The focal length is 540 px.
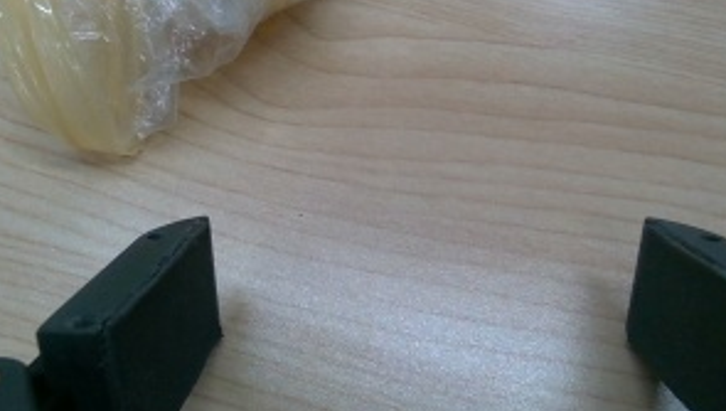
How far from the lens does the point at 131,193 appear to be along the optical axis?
11.9 cm

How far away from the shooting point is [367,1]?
5.83 inches

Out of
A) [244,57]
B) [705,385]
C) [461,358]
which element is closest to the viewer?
[705,385]

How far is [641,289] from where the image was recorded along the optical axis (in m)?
0.085

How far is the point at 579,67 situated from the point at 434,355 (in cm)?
8.3

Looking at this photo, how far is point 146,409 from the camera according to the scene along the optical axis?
6.5 cm

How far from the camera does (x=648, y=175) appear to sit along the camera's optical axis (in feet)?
0.387

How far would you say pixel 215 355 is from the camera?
0.331ft

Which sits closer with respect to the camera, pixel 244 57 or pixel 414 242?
pixel 414 242

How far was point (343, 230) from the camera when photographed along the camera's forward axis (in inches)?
4.44

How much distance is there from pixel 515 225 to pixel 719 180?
0.159ft

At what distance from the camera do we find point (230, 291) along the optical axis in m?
0.107

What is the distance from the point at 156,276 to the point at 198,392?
0.125 feet

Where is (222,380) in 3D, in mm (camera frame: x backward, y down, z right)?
(-98, 32, -26)

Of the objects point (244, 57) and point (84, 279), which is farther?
point (244, 57)

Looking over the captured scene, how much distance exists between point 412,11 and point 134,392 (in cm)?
11.9

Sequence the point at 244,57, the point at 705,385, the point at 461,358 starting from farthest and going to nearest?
the point at 244,57, the point at 461,358, the point at 705,385

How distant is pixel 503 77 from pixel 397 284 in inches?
2.42

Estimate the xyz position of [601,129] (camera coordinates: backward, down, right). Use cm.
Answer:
(-12.5, -1.8, 5.6)

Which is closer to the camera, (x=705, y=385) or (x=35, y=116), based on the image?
(x=705, y=385)

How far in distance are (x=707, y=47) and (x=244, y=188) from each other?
123 mm

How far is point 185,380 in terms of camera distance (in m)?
0.076

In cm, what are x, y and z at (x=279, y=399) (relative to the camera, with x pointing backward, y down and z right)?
(-9.6, 3.5, -1.5)
